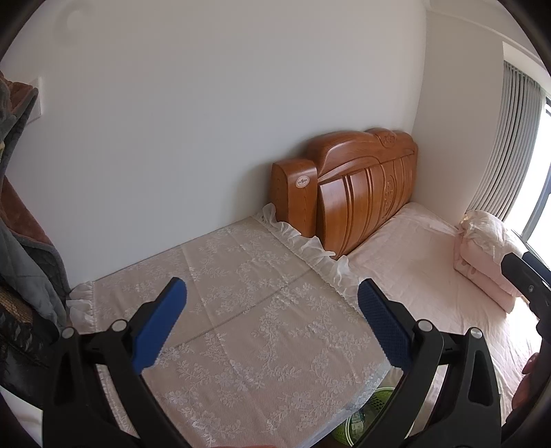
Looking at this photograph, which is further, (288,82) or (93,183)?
(288,82)

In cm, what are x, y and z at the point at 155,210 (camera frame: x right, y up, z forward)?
(-30.7, 3.9, 49.9)

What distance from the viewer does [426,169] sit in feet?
4.583

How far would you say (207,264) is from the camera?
1.764 feet

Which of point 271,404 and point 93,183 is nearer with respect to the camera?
point 271,404

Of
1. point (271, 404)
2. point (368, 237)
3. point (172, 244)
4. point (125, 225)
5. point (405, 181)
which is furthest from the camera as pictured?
point (405, 181)

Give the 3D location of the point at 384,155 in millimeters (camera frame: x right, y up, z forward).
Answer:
(599, 366, 969)

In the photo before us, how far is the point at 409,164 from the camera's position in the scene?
4.104ft

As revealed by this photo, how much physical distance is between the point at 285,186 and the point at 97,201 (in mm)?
519

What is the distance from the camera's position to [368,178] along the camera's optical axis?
89.2cm

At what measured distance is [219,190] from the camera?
59.8cm

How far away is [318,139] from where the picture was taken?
70.0 centimetres

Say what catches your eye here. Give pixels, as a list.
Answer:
- green basket (370, 419)
- lace cloth (241, 310)

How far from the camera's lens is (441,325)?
2.188 ft

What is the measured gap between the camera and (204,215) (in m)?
0.607

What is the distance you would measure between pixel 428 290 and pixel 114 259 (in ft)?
4.340

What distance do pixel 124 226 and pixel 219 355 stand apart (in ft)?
1.283

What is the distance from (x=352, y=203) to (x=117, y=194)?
82.5 centimetres
